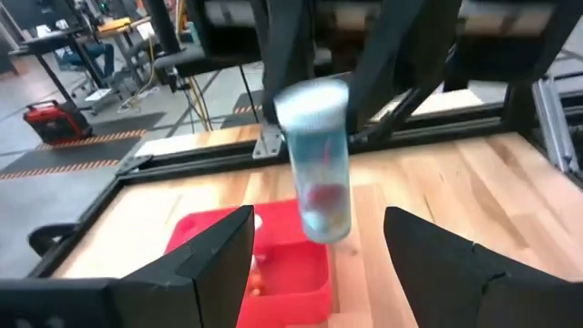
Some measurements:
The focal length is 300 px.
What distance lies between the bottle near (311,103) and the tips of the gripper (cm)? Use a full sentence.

Measured at the fingertips, my distance to the bottle near (311,103) is 4.4 cm.

